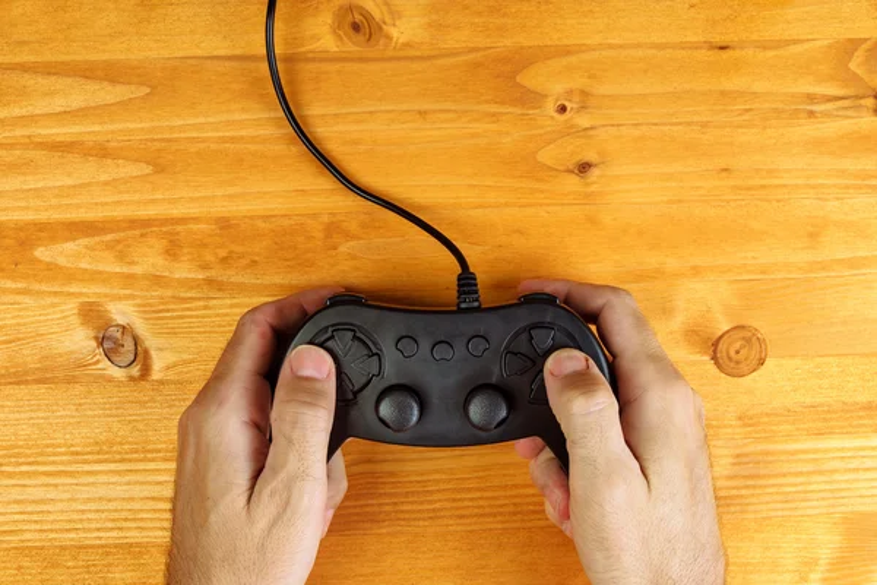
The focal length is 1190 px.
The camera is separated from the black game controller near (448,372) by fifty-three centimetres.
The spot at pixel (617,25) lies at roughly fifty-seven centimetres from the camera.
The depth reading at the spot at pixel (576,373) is fifty-one centimetres.
